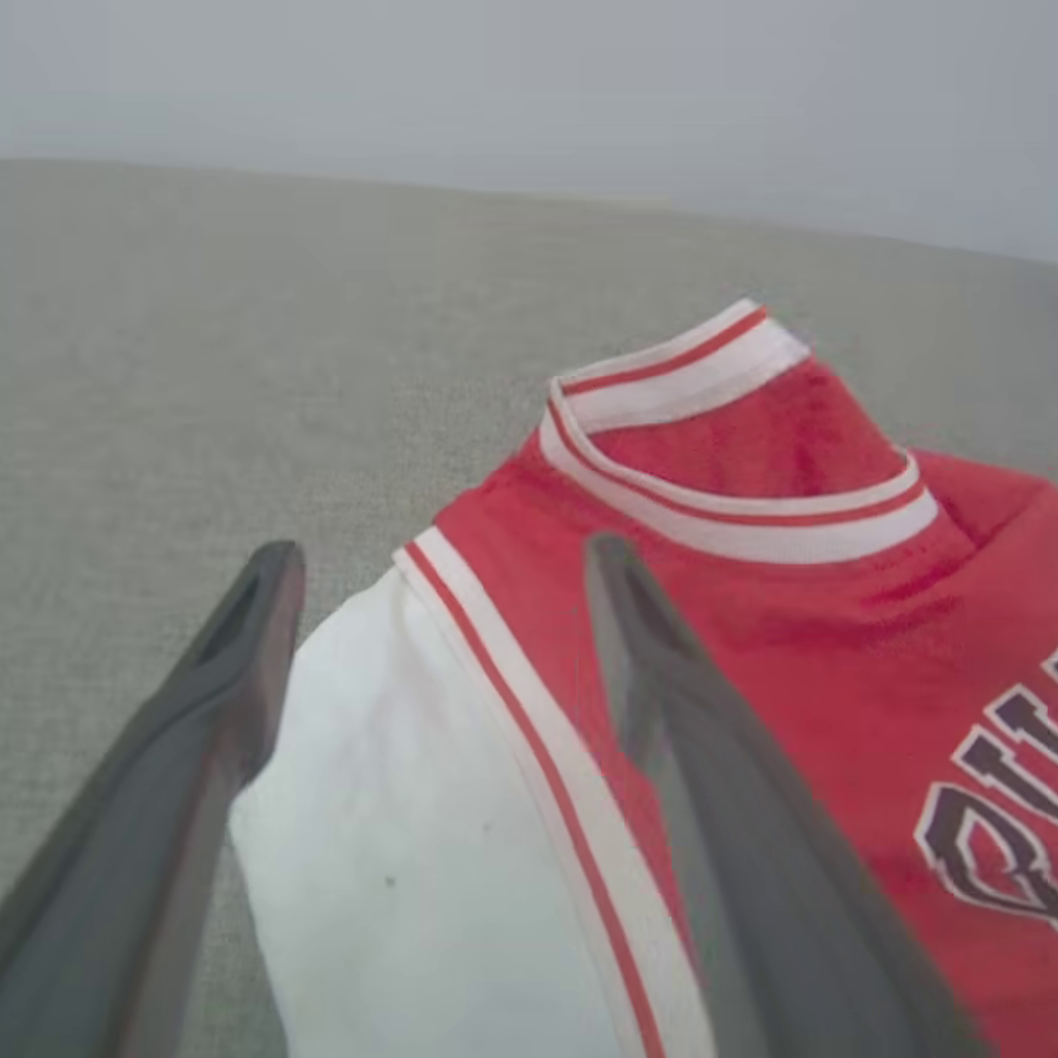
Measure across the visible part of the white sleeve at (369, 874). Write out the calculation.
Actual size ≈ 7.5 cm
Edge pixels: (256, 926), (535, 801)
Size in the image = √((535 − 256)² + (926 − 801)²) = 306 px
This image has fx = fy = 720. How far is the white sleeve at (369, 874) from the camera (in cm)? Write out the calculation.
Depth = focal length × actual size / size in the image = 720 × 7.5 / 306 = 17.6 cm
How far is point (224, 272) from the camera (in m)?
0.331
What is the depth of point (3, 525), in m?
0.229
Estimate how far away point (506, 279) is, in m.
0.347
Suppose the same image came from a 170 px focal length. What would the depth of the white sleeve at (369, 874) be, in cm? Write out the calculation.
Depth = focal length × actual size / size in the image = 170 × 7.5 / 306 = 4.2 cm
